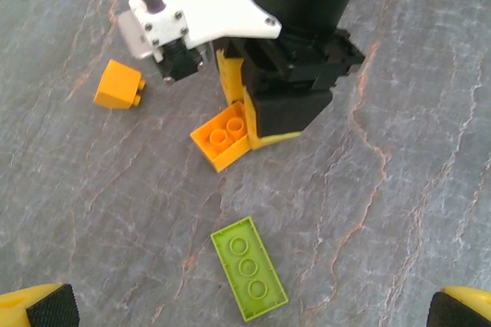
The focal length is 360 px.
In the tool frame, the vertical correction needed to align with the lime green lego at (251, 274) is 10cm down.
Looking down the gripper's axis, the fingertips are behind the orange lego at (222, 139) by 19cm.
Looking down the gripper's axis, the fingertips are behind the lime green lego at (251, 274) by 12cm.
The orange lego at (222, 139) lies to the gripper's left.
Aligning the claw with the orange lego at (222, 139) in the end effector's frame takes 2cm left and 3cm down.
